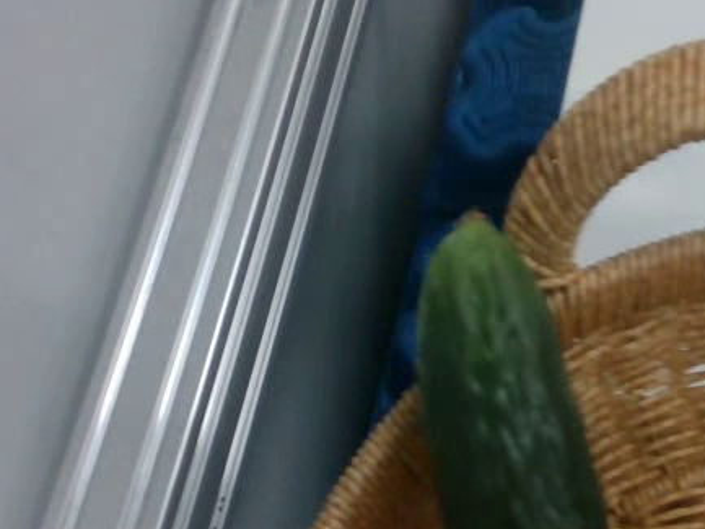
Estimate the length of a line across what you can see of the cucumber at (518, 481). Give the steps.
True size ≈ 3.6 cm
Edges: (442, 505), (590, 460)
Size in the image = √((590 - 442)² + (505 - 460)²) = 155 px
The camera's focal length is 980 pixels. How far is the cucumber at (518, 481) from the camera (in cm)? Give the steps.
Distance from the camera = focal length × true size / size in the image = 980 × 3.6 / 155 = 22.8 cm
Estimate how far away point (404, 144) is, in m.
0.717
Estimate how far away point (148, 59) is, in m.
0.488
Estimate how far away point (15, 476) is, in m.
0.427
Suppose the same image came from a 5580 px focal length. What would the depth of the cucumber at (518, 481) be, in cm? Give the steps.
Distance from the camera = focal length × true size / size in the image = 5580 × 3.6 / 155 = 129.6 cm
